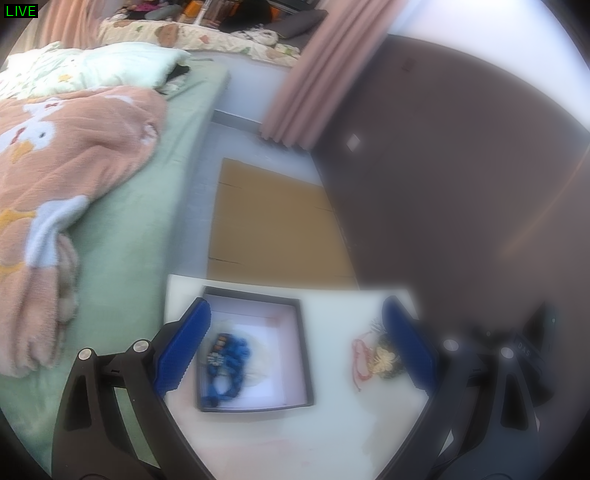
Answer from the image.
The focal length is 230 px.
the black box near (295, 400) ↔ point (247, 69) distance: 168.9 cm
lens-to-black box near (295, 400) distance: 19.6 cm
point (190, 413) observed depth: 15.9 cm
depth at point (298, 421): 20.1 cm
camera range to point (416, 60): 85.2 cm
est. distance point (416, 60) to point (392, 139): 55.5 cm
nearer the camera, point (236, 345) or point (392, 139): point (236, 345)
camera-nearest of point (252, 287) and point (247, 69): point (252, 287)
